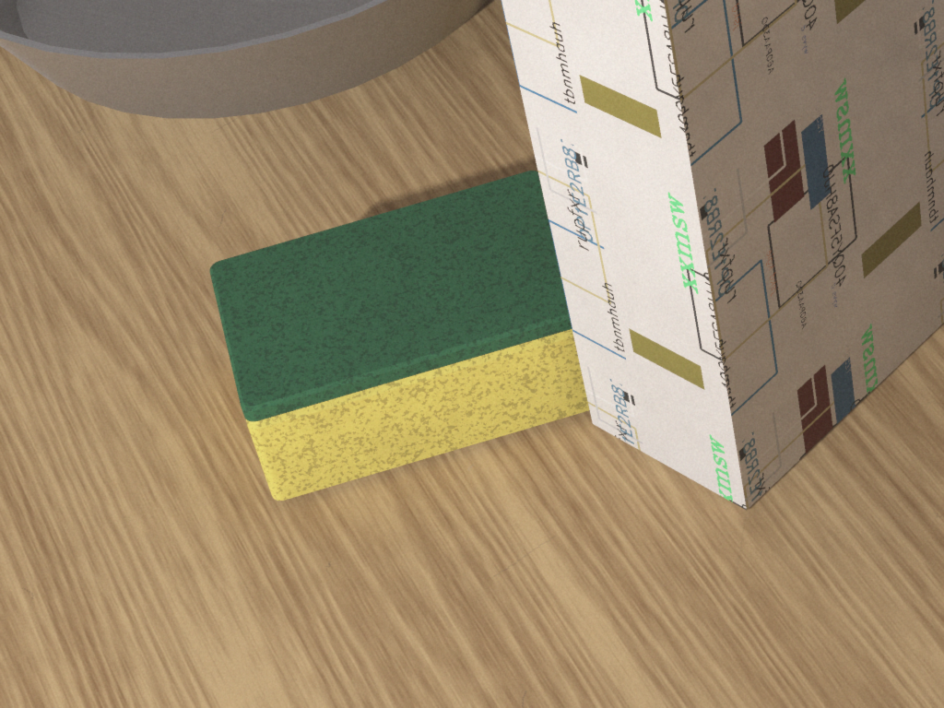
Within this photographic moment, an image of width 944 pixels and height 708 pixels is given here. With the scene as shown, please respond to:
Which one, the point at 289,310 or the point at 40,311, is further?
the point at 40,311

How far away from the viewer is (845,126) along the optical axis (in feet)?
2.17

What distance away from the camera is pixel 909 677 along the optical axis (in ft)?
2.15

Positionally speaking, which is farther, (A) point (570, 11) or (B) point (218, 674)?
(B) point (218, 674)

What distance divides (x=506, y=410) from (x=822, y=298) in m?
0.10

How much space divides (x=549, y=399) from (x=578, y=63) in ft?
0.45

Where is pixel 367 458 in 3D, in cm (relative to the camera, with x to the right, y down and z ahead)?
(-3.0, 3.0, 73.3)

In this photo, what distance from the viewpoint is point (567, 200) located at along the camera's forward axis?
2.200ft

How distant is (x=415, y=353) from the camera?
71.5cm

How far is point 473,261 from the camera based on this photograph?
73.8cm

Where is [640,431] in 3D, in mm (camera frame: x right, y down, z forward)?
(47, 22, 720)

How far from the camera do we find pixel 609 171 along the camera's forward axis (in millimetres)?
647

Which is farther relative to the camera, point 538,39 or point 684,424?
point 684,424

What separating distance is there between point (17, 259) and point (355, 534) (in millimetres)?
181

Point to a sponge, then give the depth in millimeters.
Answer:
(400, 336), 721 millimeters

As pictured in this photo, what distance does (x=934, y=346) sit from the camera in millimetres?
736

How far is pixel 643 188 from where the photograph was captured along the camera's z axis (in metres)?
0.64

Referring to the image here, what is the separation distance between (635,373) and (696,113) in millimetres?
109
